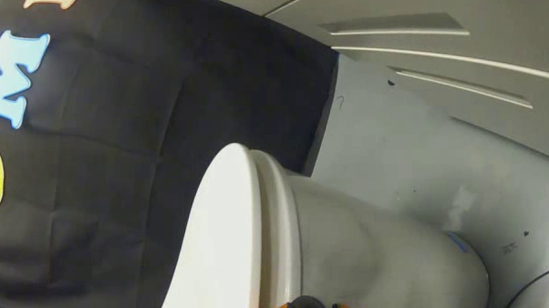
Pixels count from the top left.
Prompt: What's the z-distance of the grey floor @ (502, 180) from the camera? In metres, please.
Response: 0.38

Prompt: Need the camera-distance difference: point (86, 155) minus point (380, 11). In metres, please.
Response: 0.67

Prompt: Along the viewing direction, how far away is point (262, 128)? In metres, please.
Response: 1.03

Prompt: Check whether the distance from the camera to point (114, 68) exceeds 2 m. Answer yes or no.
Response: no

